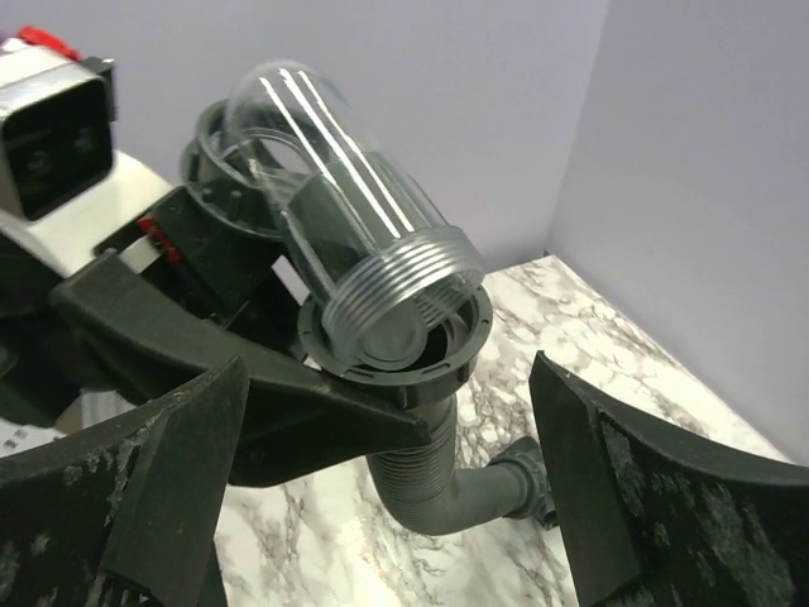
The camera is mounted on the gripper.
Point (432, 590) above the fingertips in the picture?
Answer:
No.
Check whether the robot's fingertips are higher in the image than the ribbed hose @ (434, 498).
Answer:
Yes.
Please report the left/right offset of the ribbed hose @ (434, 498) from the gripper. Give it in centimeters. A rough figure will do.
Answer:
2 cm to the right.
